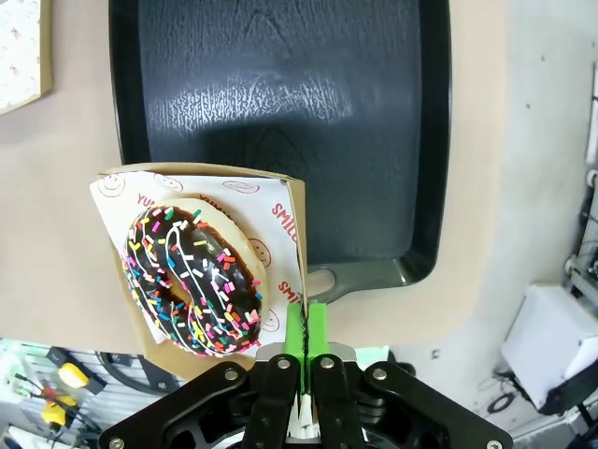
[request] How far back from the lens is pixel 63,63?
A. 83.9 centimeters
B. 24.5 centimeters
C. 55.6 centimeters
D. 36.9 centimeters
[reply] B
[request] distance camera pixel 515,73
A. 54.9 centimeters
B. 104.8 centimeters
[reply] B
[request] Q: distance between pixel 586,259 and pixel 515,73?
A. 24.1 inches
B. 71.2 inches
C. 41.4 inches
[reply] C
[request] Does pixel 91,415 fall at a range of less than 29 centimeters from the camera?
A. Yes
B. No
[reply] B
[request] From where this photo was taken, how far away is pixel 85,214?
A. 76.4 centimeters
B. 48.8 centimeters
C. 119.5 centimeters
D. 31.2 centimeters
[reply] D
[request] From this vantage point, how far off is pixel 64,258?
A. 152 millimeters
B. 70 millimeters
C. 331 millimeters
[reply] C
